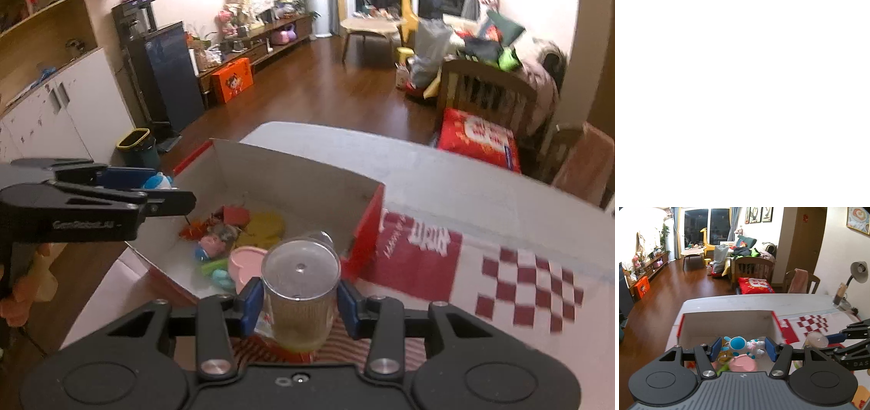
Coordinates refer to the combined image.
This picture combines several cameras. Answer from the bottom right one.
- Find the depth of the white table at x=791, y=304. In m, please.
- It's roughly 0.603m from the lens.
- Guess how far the blue-and-white astronaut toy at x=746, y=346 is from the lens. In m, please.
- It's roughly 0.143m from the lens.
- Judging from the image, how far is the open red-and-white cardboard box at x=729, y=322 from the red-and-white checked cloth at x=813, y=326 (m)?
- About 0.383m apart.
- Estimate how far from the lens the wooden chair at x=813, y=278 is. In m, please.
- Roughly 1.061m.
- Work out how far the red-and-white checked cloth at x=813, y=326 is from the camera's viewpoint. In m, please.
- That's 0.468m.
- Which lies at a shorter distance from the camera: the open red-and-white cardboard box at x=729, y=322 or the spot at x=729, y=240?
- Looks like the open red-and-white cardboard box at x=729, y=322.
